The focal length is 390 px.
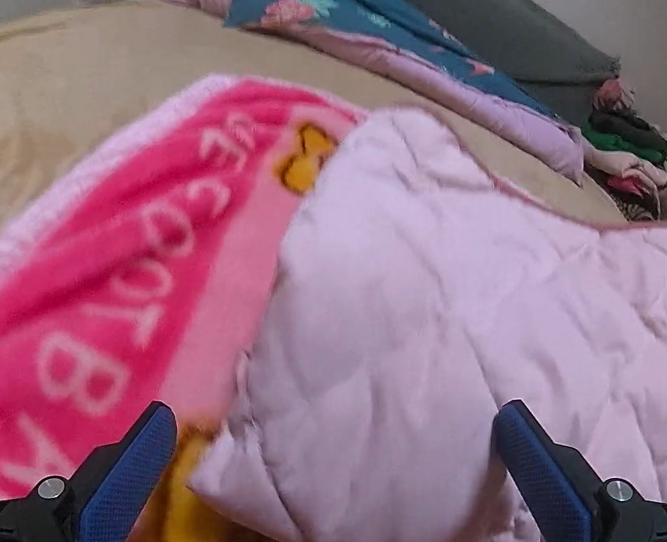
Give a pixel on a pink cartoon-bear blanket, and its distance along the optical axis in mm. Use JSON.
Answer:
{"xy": [91, 301], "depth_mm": 179}

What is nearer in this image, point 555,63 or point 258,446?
point 258,446

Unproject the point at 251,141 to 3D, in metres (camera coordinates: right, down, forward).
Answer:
(-0.078, -0.124, 0.357)

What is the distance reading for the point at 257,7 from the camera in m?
0.943

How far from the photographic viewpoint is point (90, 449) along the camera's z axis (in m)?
0.127

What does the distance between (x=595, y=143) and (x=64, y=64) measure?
77.08 inches

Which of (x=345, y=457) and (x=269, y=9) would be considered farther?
(x=269, y=9)

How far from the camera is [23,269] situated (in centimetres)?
17.3

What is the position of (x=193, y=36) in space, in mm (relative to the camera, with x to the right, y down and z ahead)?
(-312, -534, 738)

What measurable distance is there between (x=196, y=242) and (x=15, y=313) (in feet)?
0.405

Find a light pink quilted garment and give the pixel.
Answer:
[474,313]

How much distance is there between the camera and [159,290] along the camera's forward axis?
0.203 m

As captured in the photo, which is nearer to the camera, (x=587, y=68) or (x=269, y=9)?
(x=269, y=9)

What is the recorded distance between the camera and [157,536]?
0.115 m

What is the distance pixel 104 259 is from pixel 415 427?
186mm

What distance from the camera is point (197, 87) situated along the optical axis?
17.05 inches

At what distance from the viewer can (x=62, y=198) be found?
23.0 cm

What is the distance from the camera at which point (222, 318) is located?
0.679ft

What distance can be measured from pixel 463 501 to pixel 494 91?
4.128ft
